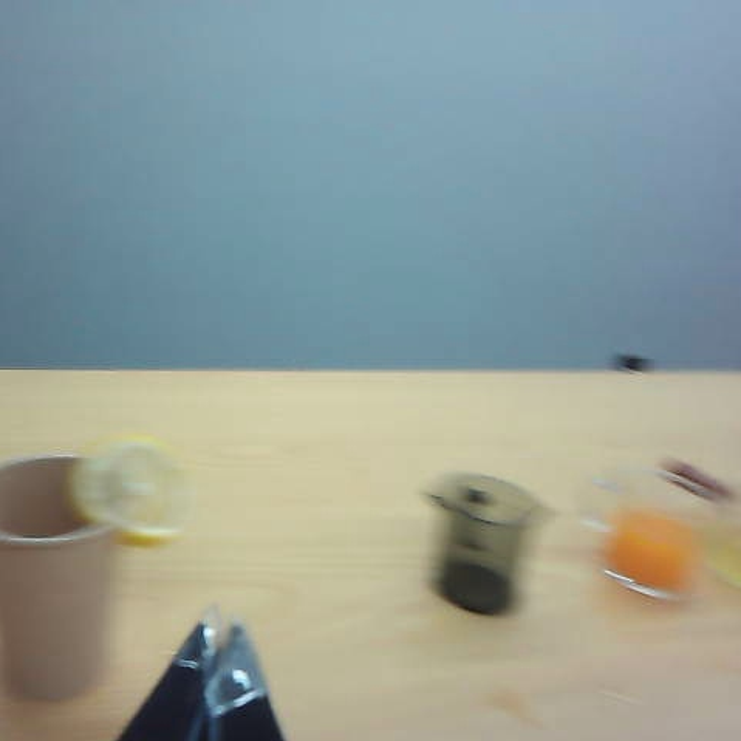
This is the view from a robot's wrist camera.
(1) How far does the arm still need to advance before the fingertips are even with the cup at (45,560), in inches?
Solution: approximately 5.8 inches
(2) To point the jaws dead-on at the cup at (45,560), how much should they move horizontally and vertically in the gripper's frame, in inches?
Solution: left by 3.5 inches; down by 5.0 inches
